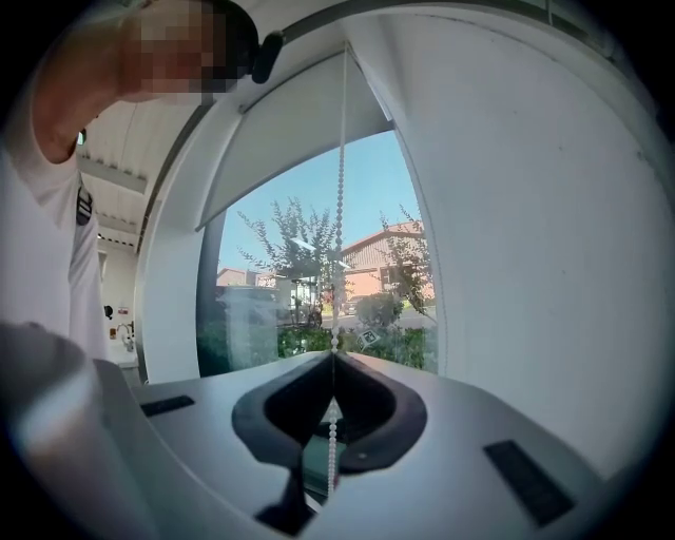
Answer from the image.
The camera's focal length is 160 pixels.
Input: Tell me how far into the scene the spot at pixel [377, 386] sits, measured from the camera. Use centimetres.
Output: roughly 6.8 centimetres
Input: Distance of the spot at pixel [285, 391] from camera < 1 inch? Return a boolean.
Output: false
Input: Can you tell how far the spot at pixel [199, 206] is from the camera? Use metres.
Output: roughly 0.506 metres
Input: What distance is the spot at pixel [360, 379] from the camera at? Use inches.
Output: roughly 3.1 inches
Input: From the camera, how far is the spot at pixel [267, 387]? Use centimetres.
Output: roughly 6.1 centimetres
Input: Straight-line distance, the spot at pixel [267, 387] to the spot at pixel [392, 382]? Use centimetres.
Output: roughly 6.1 centimetres
